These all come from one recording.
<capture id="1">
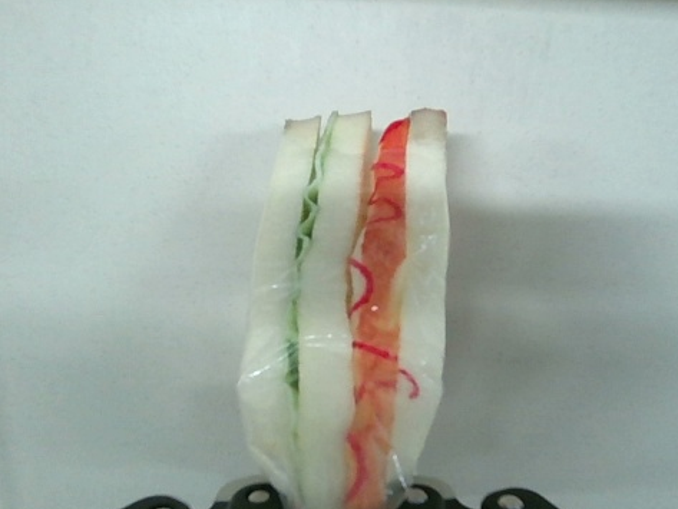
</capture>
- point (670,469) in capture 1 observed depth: 22.4 cm
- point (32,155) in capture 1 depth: 22.0 cm
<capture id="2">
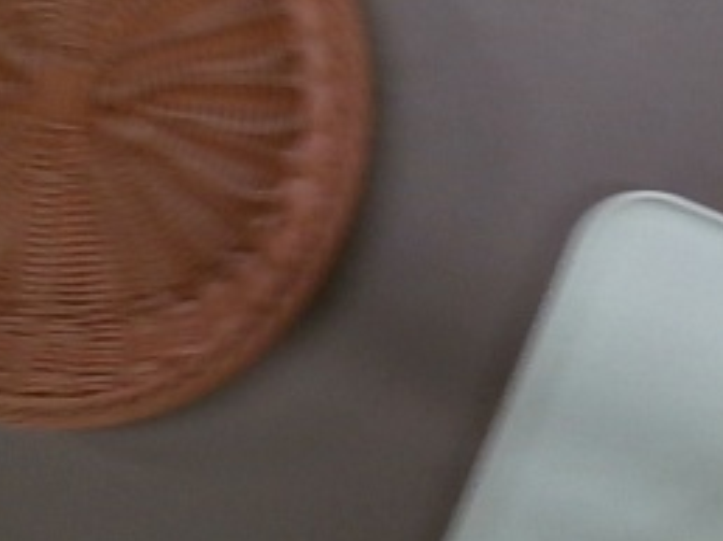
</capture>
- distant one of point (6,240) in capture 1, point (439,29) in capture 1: Point (6,240) in capture 1
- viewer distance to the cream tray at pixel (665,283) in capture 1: 20.6 cm
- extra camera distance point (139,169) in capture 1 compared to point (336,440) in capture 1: 10.5 cm
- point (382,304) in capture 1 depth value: 12.5 cm
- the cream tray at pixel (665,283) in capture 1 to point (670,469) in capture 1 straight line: 8.5 cm
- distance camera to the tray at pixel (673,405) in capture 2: 49.8 cm
